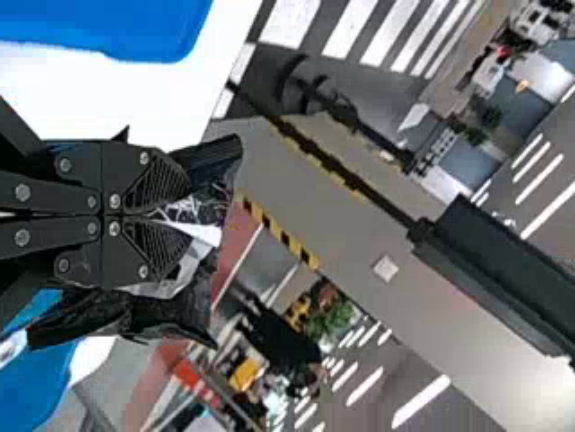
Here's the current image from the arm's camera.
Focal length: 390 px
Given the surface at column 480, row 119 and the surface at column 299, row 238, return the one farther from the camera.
The surface at column 480, row 119 is further away.
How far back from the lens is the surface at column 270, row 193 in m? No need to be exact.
That's 2.7 meters.
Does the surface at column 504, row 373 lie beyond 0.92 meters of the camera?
Yes
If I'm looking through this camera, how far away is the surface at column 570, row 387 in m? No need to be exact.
It's about 2.1 meters away.
